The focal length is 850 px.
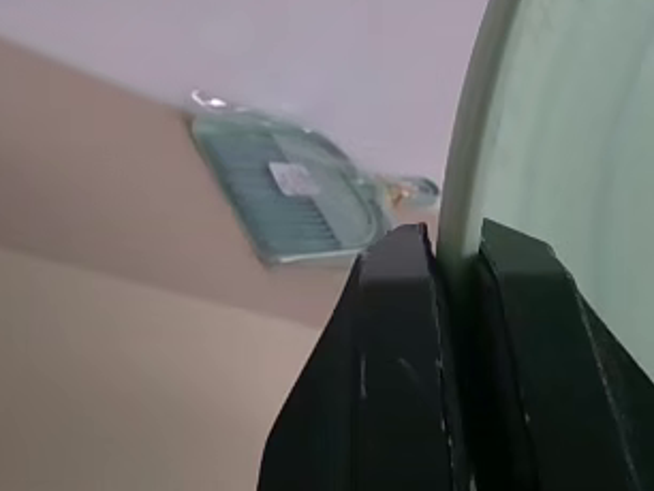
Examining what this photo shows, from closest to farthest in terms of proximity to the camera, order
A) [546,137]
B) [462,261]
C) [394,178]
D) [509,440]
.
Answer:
[509,440]
[462,261]
[546,137]
[394,178]

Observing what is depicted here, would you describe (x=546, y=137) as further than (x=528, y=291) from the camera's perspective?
Yes

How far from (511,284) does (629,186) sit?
5.0 centimetres

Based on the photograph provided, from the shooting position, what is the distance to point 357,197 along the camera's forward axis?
632mm

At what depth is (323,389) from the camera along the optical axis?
7.1 cm

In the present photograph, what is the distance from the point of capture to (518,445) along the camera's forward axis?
66 mm

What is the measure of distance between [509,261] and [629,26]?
50 mm

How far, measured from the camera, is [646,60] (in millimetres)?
116

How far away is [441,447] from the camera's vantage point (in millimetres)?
64

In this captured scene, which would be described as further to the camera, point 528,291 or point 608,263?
point 608,263

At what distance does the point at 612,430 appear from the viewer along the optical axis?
2.60 inches

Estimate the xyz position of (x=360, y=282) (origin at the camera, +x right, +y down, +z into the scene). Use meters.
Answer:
(0.003, 0.003, 0.080)

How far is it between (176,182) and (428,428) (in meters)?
0.49

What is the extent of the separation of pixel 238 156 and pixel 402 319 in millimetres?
529

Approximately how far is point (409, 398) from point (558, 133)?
2.19 inches

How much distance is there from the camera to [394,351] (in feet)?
0.24

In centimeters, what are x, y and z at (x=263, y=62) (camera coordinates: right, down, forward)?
(-4.6, -13.6, 62.1)

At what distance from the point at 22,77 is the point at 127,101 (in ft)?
0.26

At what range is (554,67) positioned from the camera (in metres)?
0.11

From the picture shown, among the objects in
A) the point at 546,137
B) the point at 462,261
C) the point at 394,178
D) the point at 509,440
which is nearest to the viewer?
the point at 509,440

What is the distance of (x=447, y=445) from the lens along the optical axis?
64 millimetres

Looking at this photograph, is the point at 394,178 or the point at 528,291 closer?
the point at 528,291

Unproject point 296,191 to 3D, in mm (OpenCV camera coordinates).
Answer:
(-21, -39, 596)
